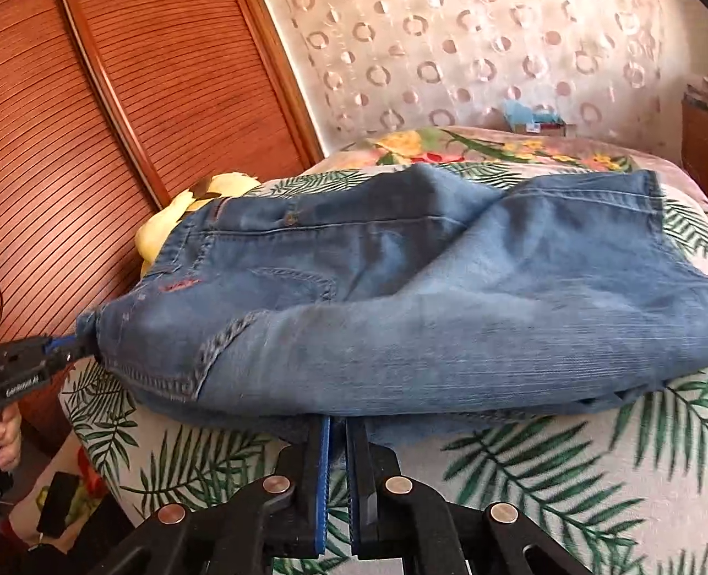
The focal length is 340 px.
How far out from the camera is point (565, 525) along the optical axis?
0.307 ft

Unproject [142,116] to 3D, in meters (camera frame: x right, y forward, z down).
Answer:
(-0.570, 0.749, -0.507)

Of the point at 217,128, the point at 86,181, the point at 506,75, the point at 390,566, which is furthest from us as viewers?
the point at 506,75

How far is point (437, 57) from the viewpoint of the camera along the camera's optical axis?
1.615m

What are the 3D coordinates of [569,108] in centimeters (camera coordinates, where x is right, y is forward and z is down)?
(117.9, 143.8, -103.4)

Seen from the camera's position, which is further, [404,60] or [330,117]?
[330,117]

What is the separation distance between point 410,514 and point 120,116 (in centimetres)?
101.8

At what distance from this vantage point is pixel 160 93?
78.3 centimetres

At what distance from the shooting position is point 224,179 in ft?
2.573

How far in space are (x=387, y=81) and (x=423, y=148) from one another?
0.999m

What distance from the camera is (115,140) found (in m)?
0.697

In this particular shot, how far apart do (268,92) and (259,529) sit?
1.426m

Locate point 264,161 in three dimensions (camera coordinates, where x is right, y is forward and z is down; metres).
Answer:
(-0.322, 1.196, -0.479)

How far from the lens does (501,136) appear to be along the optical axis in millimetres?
1198

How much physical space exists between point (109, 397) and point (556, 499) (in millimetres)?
327

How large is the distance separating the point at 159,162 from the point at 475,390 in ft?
3.303

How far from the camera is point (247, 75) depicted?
1069 millimetres

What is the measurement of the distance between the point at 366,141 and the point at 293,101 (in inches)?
13.82

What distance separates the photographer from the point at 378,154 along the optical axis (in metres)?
1.185

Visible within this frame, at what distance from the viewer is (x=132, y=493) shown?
153 millimetres

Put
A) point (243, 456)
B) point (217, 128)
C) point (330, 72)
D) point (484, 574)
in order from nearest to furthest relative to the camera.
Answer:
point (484, 574) < point (243, 456) < point (217, 128) < point (330, 72)

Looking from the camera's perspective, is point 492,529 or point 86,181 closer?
point 492,529

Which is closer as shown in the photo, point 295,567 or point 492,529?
point 492,529
